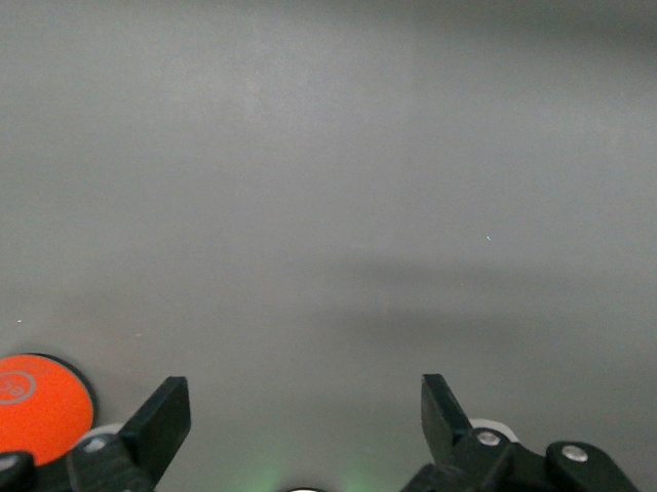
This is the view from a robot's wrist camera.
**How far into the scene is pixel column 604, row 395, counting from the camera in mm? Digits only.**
631

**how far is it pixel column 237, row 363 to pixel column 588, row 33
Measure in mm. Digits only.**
679

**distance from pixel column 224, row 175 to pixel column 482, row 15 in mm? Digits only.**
404

